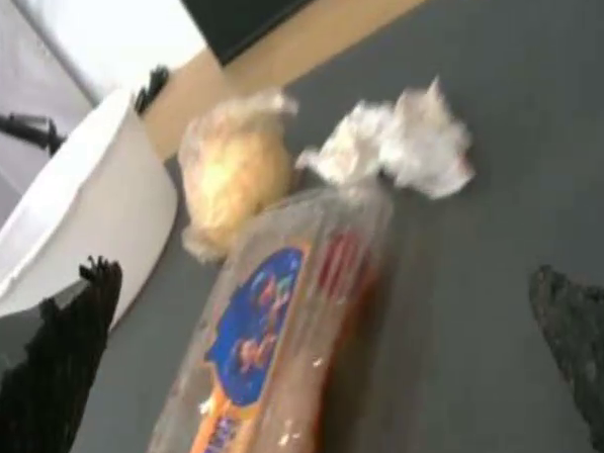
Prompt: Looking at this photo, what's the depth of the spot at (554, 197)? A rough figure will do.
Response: approximately 230 mm

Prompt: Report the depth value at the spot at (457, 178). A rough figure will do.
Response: approximately 263 mm

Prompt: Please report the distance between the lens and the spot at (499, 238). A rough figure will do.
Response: approximately 239 mm

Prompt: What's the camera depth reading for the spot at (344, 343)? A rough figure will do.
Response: approximately 251 mm

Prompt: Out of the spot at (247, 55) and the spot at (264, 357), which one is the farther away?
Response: the spot at (247, 55)

